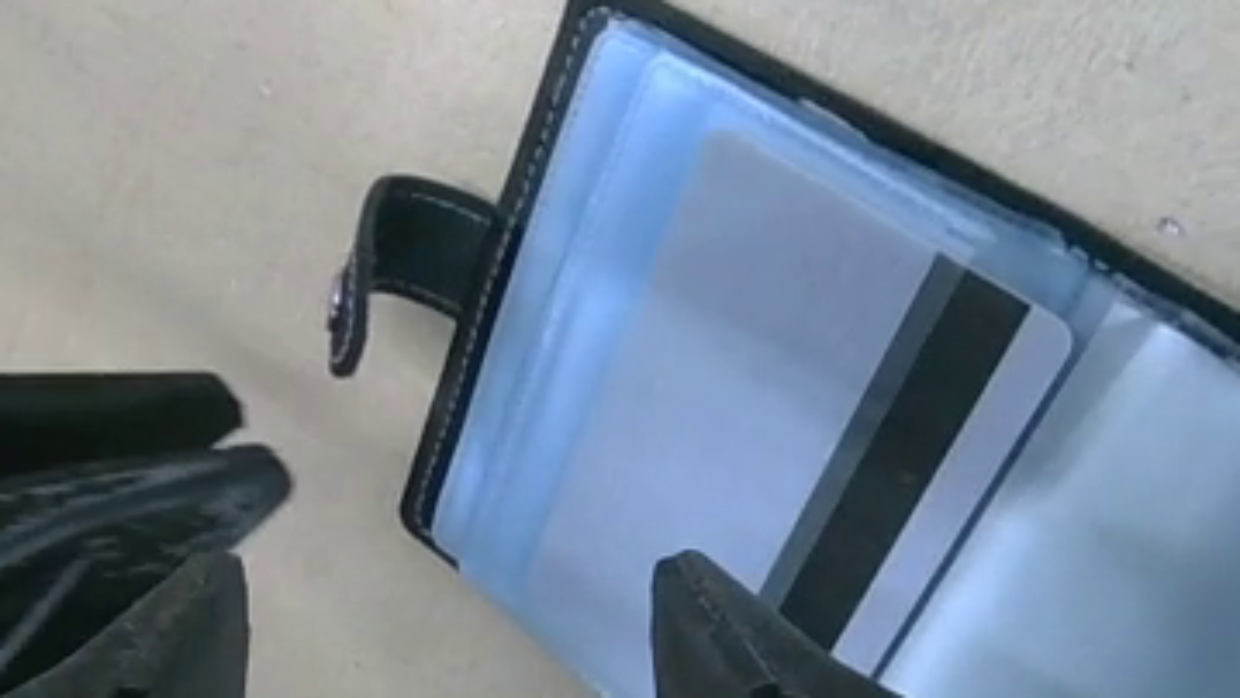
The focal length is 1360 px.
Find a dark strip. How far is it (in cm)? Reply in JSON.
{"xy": [961, 326], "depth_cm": 16.3}
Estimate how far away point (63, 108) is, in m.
0.29
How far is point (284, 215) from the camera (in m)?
0.25
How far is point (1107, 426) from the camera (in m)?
0.16
